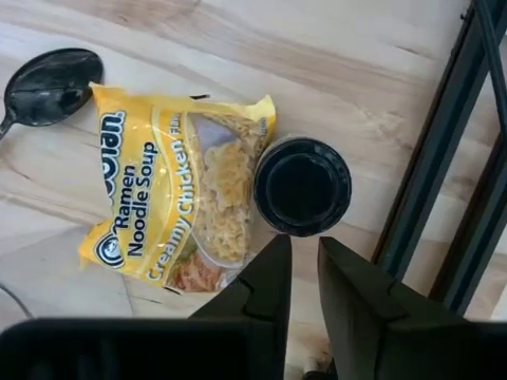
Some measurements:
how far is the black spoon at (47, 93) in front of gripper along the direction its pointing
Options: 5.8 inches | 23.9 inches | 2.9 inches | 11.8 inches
5.8 inches
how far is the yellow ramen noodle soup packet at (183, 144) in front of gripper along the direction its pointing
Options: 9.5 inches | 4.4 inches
4.4 inches
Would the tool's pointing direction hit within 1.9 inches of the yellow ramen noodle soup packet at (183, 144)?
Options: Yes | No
No
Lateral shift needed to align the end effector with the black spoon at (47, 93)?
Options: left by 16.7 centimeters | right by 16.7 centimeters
left by 16.7 centimeters
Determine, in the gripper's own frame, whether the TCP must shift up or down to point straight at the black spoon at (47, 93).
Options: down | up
up
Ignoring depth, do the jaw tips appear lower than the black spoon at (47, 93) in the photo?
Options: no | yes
yes
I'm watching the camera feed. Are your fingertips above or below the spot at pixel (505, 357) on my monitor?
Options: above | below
above
